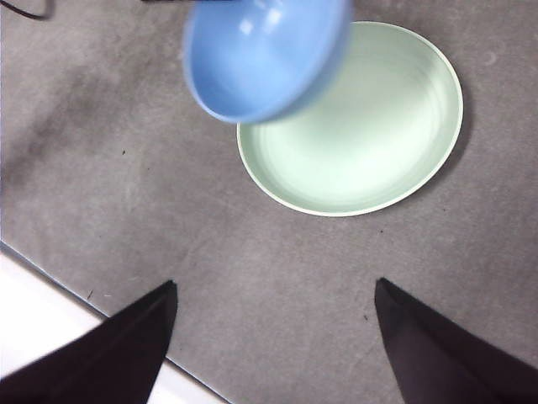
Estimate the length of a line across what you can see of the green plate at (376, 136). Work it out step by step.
True span ≈ 19.2 cm
Opposite edges: (278, 201), (443, 55)
Span in pixels = √((443 − 278)² + (201 − 55)²) = 220 px
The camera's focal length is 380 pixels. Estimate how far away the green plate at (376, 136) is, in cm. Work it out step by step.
Distance from the camera = focal length × true span ÷ span in pixels = 380 × 19.2 ÷ 220 = 33.2 cm
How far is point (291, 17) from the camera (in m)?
0.31
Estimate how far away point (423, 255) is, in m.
0.30
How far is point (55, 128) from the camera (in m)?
0.48
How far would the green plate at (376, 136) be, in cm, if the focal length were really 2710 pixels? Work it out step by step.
Distance from the camera = focal length × true span ÷ span in pixels = 2710 × 19.2 ÷ 220 = 236.5 cm
